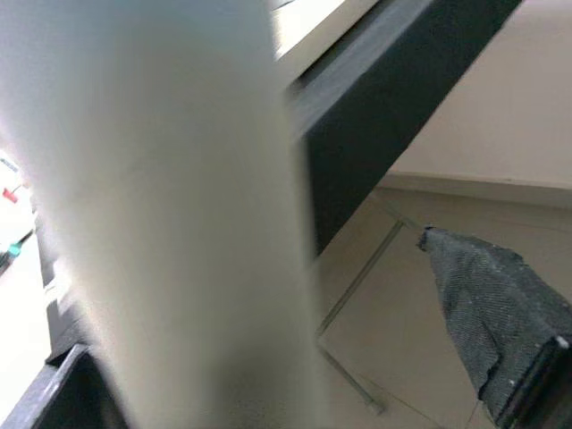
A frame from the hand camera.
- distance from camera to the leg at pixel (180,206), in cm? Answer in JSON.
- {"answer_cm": 6.3}
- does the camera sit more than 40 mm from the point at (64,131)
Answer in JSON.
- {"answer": true}
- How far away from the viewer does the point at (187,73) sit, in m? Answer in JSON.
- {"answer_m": 0.061}
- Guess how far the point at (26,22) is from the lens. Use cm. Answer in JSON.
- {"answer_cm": 5.7}
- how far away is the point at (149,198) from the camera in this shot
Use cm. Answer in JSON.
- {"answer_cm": 6.1}
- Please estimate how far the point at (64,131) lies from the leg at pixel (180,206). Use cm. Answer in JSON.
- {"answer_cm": 2.3}
